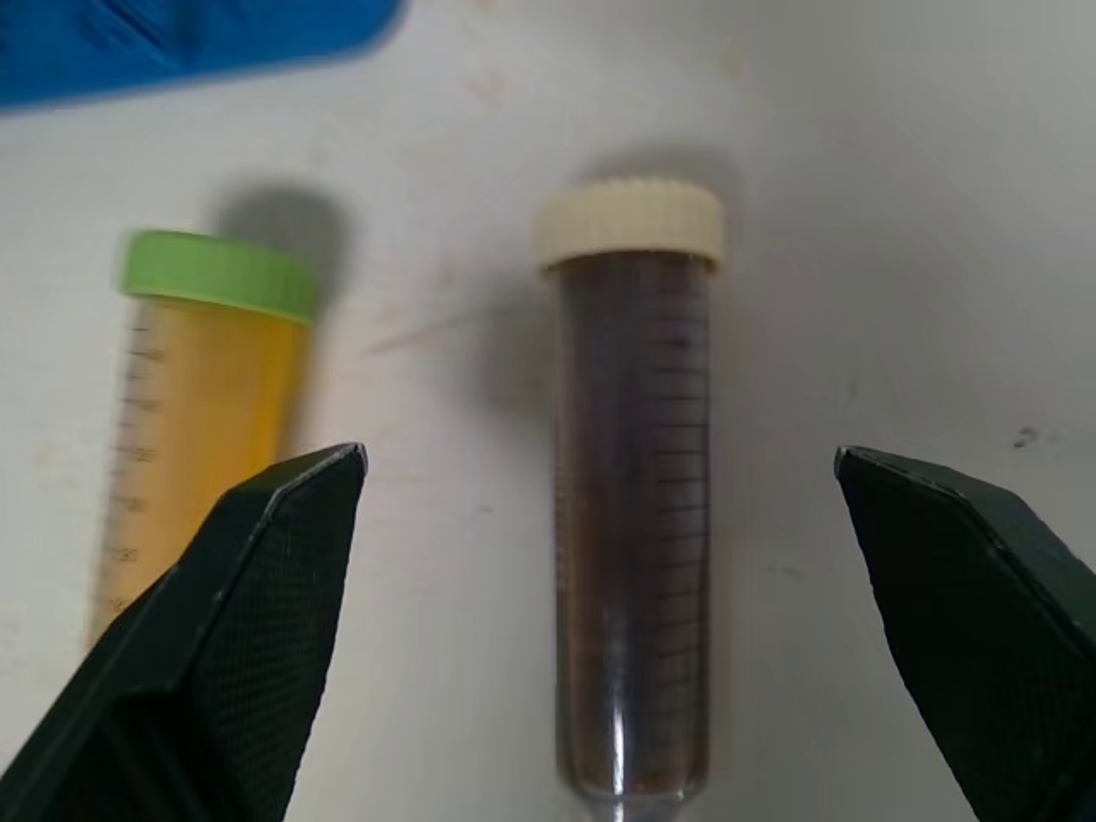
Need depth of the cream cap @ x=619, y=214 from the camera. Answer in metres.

0.108 metres

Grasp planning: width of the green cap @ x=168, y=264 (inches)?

0.4 inches

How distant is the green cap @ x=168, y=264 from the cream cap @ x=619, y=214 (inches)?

3.0 inches

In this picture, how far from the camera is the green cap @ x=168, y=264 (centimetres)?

11.2 centimetres

